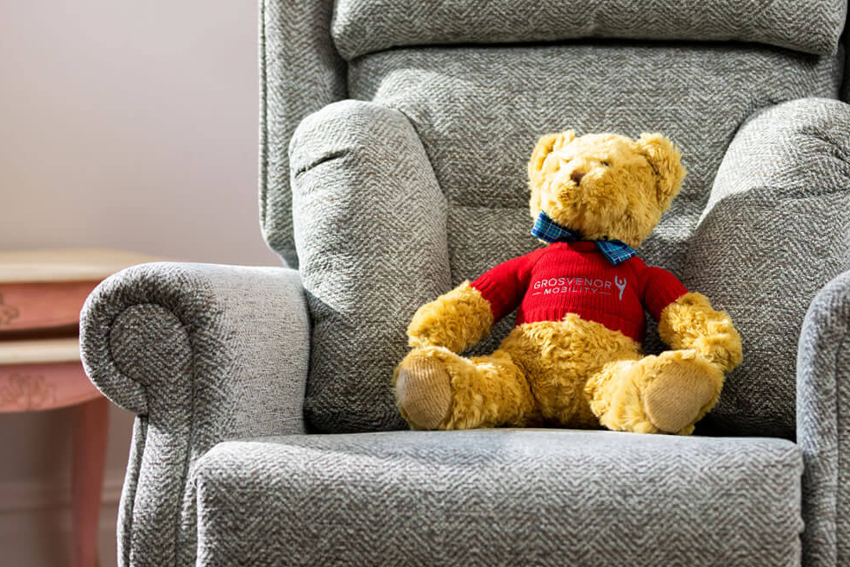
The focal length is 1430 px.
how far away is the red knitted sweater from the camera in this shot 4.4 ft
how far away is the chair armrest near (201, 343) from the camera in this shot 3.9 ft
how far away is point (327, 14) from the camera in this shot 5.2 ft
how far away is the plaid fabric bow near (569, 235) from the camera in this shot 4.4 ft
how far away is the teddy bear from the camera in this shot 4.3 ft
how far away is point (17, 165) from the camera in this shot 6.3 ft
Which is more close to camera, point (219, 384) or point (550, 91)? point (219, 384)
